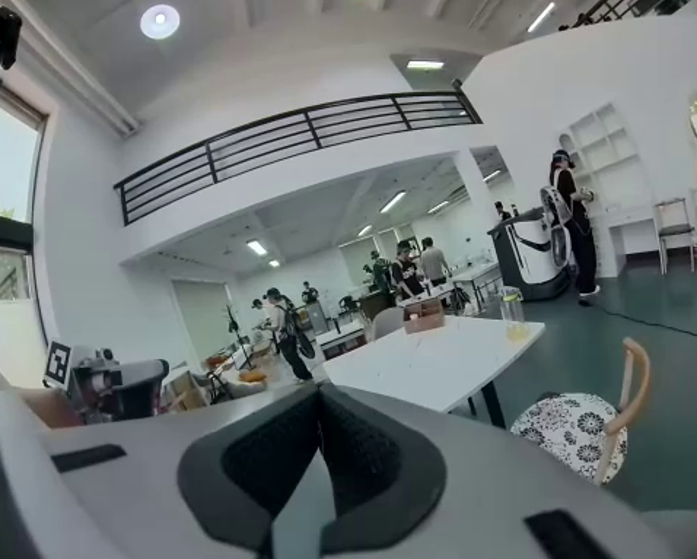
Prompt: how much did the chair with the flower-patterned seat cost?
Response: Can't tell from the photo.

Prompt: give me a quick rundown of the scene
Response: It's a big white-walled room with a dark green floor and an upper level behind a black railing. Several people are standing around among tables and equipment, some of them wearing caps. A dark gripper fills the bottom of the view.

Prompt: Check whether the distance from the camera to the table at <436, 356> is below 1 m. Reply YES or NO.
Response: YES

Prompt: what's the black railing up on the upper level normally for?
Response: It keeps people from falling off the edge of the upper level.

